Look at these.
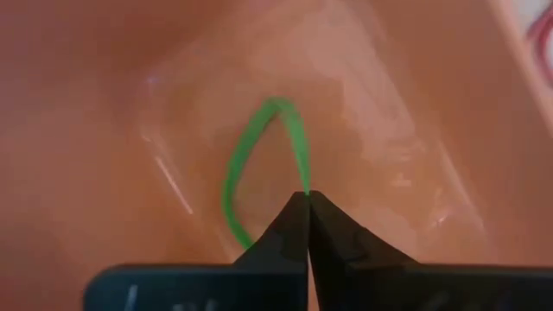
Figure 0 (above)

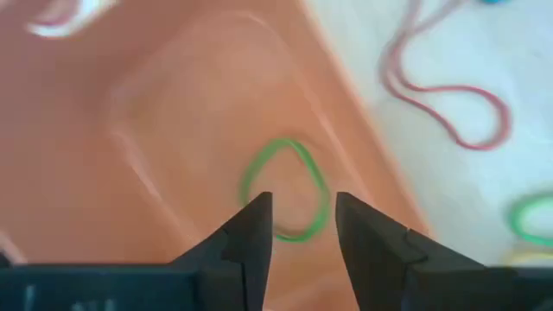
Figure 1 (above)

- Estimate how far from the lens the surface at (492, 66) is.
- Its depth is about 0.155m.
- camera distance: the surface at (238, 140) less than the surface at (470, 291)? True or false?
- False
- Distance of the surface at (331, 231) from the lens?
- Maybe 0.179m.
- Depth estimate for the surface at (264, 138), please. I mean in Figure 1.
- 0.167m, roughly.
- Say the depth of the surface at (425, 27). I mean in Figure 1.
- It's roughly 0.152m from the lens.
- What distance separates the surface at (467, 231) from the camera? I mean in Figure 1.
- Approximately 0.178m.
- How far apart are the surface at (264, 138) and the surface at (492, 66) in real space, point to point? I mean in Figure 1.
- 0.134m
